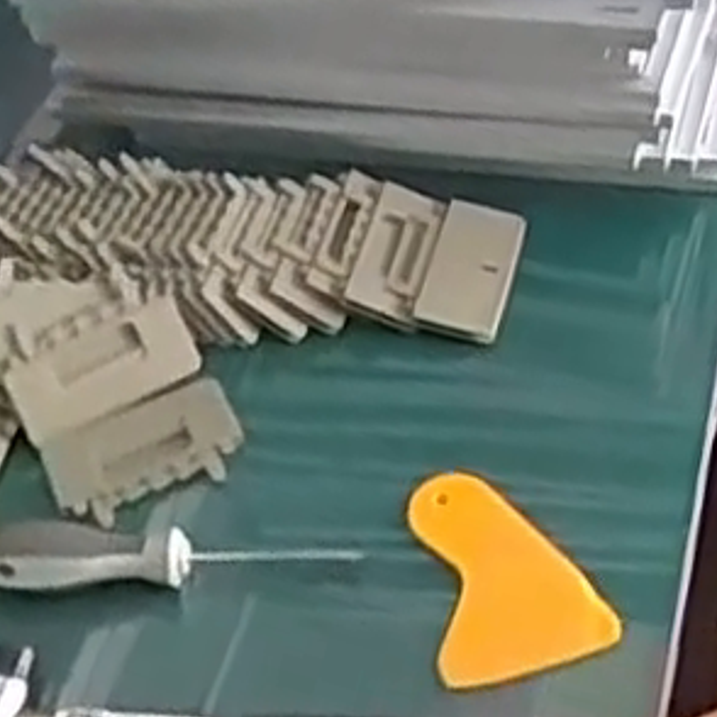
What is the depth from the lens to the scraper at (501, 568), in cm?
61.6
